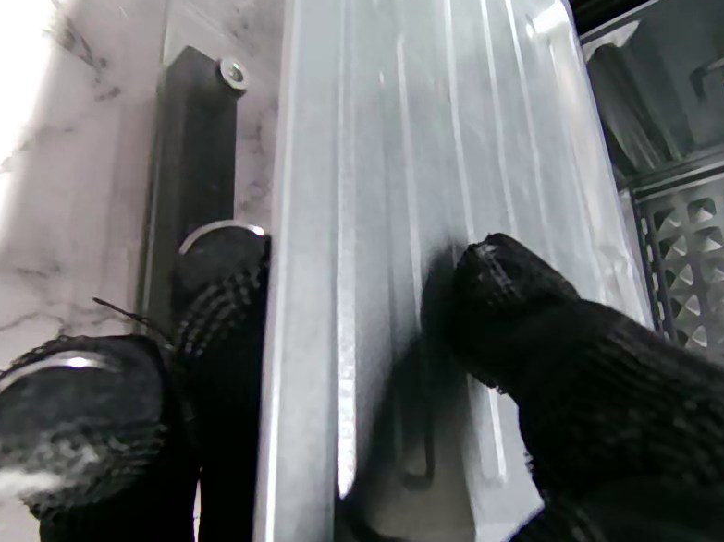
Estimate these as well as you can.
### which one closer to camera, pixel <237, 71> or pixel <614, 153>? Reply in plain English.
I'd say pixel <237, 71>.

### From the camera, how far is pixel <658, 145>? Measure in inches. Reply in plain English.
It's about 12.3 inches away.

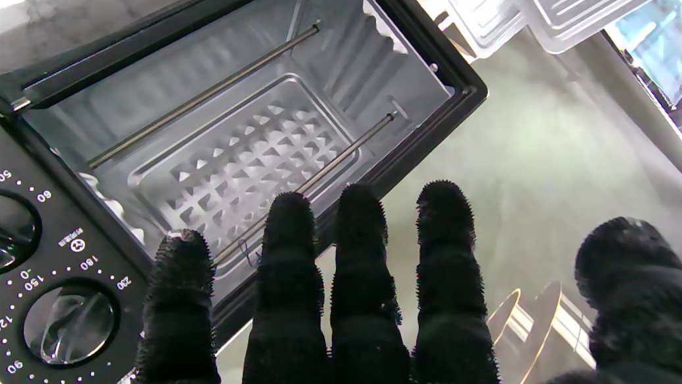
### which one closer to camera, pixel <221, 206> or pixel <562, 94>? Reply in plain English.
I'd say pixel <221, 206>.

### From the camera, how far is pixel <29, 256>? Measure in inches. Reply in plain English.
It's about 6.9 inches away.

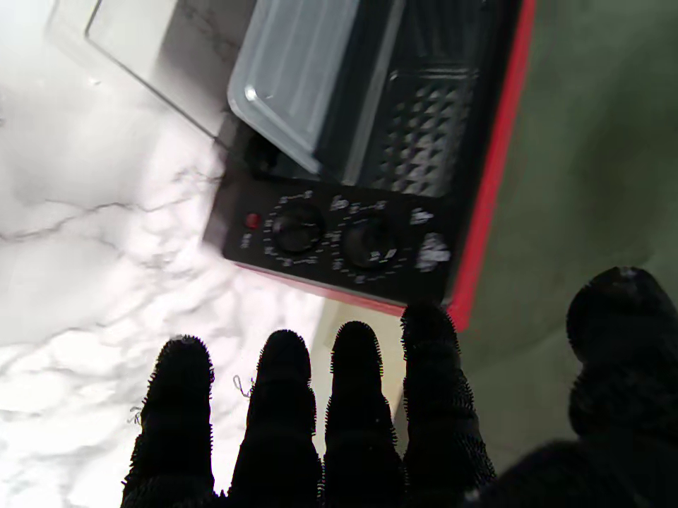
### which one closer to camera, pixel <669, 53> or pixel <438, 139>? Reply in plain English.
I'd say pixel <438, 139>.

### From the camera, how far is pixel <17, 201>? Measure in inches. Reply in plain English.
It's about 7.6 inches away.

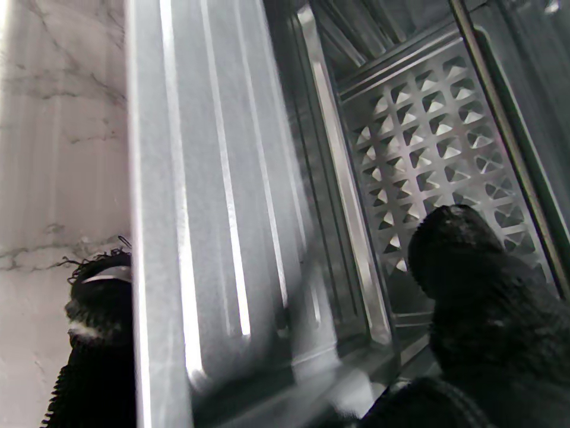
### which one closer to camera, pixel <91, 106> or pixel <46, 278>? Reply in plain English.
I'd say pixel <46, 278>.

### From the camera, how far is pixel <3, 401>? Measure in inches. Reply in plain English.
It's about 3.7 inches away.

